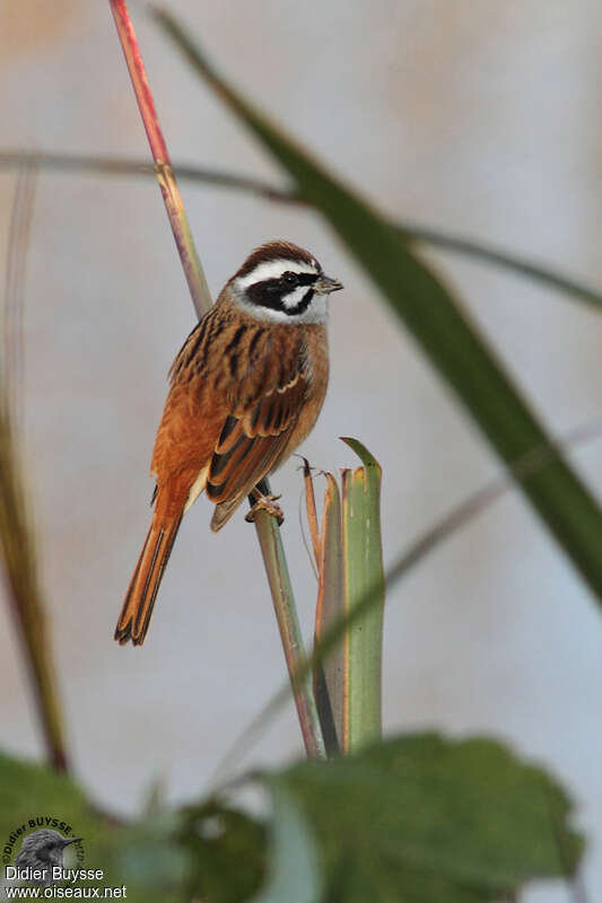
the perched bird @ (234,404) depth value:
56 cm.
camera depth of the spot at pixel (531,772):
25 cm.
depth at the spot at pixel (491,432):
25 cm.
depth to the spot at pixel (185,466):
53 cm.
the spot at pixel (280,374) camera depth:
59 cm.
